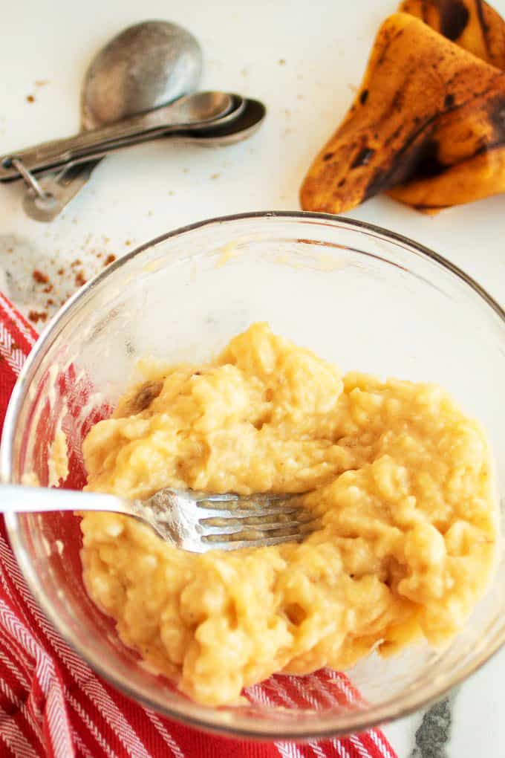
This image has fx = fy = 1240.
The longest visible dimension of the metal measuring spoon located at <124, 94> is 0.103 m.
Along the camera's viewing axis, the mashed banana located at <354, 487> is 0.399 m out.
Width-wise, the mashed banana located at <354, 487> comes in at 0.130 m.
